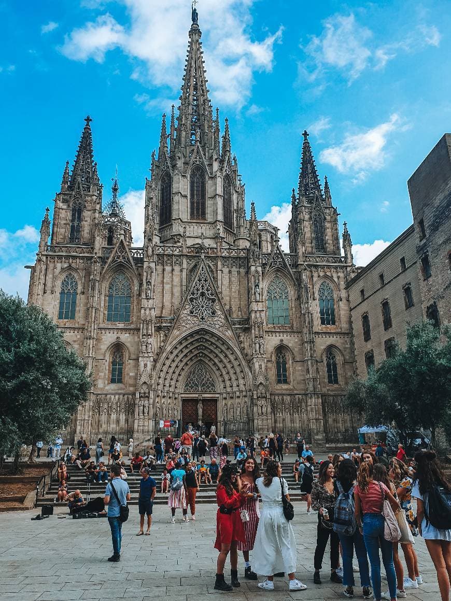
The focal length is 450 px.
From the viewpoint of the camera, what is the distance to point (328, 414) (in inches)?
1364

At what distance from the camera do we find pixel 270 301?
123 ft

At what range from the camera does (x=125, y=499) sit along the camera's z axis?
852 centimetres

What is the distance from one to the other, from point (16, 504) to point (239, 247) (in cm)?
2767

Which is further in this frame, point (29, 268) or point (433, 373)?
point (29, 268)

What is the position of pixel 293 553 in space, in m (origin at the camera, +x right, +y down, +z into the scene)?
(1.00, 3.73, 6.58)

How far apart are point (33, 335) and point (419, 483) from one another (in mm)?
18287

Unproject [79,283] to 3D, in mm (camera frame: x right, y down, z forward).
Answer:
(-11892, -1347, 36281)

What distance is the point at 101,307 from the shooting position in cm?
3556

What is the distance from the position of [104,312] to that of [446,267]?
24566mm

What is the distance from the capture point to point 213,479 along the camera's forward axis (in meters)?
19.6

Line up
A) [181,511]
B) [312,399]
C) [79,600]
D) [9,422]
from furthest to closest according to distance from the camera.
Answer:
[312,399] → [9,422] → [181,511] → [79,600]

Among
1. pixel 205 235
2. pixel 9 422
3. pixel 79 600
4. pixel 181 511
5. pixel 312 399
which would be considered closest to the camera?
pixel 79 600

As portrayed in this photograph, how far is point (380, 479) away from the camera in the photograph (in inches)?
242

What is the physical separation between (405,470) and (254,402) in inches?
974

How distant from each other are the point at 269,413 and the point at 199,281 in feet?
37.7

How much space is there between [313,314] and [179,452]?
1942 cm

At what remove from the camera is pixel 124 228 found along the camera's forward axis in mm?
50906

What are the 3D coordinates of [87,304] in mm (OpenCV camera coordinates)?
(-10936, 288, 35500)

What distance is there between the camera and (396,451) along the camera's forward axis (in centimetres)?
2284

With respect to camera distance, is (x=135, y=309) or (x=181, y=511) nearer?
(x=181, y=511)

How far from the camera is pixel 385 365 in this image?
23734 mm

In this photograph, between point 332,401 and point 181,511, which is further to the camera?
point 332,401
